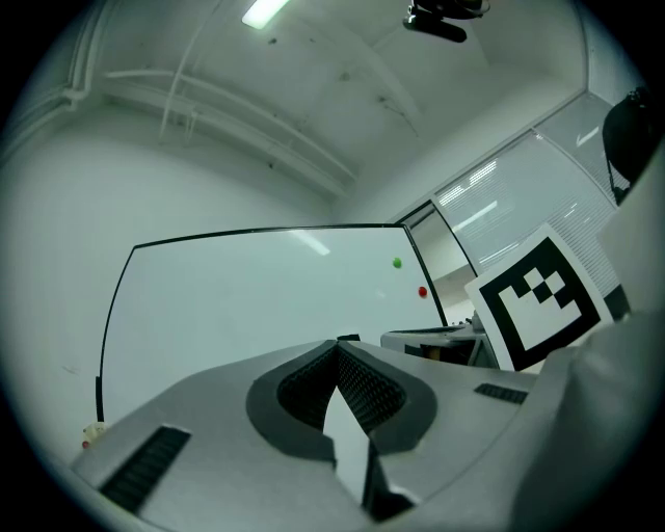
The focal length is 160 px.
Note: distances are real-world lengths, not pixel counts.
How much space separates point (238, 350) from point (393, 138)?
2.751m

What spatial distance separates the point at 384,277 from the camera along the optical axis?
445mm

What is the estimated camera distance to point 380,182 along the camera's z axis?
1.892 meters

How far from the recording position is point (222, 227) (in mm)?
1178

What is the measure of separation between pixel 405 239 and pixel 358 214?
1.651 meters

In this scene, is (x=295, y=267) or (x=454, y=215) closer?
(x=295, y=267)

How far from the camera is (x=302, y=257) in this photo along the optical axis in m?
0.460

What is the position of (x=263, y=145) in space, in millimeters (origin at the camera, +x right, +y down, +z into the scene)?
(-838, -1412, 1516)

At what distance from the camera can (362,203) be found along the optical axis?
2.080 m

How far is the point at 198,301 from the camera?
356mm

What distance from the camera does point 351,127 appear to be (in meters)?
1.721

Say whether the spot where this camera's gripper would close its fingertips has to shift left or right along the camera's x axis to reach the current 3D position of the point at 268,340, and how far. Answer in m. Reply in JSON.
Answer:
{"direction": "left", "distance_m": 0.162}

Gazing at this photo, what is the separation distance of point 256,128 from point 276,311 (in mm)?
2295

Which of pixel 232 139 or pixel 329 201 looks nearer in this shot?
pixel 232 139

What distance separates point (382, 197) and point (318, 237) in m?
1.658

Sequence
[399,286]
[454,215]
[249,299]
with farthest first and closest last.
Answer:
[454,215] → [399,286] → [249,299]

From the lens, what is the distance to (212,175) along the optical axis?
124.9 cm

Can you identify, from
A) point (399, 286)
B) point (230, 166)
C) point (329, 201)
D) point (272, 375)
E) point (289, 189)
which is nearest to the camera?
point (272, 375)

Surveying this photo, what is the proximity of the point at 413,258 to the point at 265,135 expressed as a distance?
2091 mm

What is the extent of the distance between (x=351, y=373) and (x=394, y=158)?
2.389 metres

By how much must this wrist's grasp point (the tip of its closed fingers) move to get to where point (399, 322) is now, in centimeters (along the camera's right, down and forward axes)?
(16.3, 9.9, 26.7)

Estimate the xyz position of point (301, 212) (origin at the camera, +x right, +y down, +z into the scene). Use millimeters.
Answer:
(-432, -702, 2040)

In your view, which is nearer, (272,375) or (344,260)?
(272,375)

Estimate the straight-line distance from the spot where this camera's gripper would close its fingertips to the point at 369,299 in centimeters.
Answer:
31.2

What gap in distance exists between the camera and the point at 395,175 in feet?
5.700

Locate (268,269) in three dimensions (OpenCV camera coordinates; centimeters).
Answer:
(-18.6, 1.6, 42.9)

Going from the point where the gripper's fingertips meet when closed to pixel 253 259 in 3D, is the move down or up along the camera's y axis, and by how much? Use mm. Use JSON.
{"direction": "up", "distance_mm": 68}
